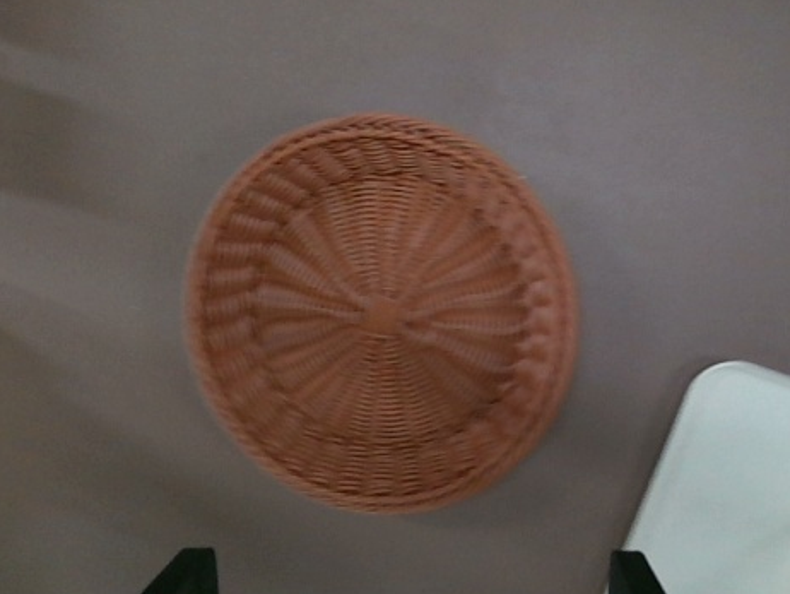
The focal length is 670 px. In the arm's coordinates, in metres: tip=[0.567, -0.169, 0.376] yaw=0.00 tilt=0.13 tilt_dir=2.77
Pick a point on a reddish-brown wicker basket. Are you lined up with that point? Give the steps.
Reddish-brown wicker basket: pixel (382, 300)
Going straight down, the gripper lands at: (504, 356)
Gap right in the picture ~ -0.096 m
Gap up in the picture ~ 0.045 m
Picture right, in the arm's axes = (cos(yaw), sin(yaw)) = (cos(0.00), sin(0.00)) = (1.000, 0.000)
Picture up, in the arm's axes = (-sin(yaw), cos(yaw)) = (0.000, 1.000)
Move = gap right * picture right + gap up * picture up = -0.096 * (1.000, 0.000) + 0.045 * (0.000, 1.000) = (-0.096, 0.045) m
Goal = tip + move = (0.567, -0.169) + (-0.096, 0.045) = (0.471, -0.124) m
Length of the move = sqrt((-0.096)**2 + 0.045**2) = 0.106 m
Lined up (within 0.02 m)? 0.106 >= 0.02, so no
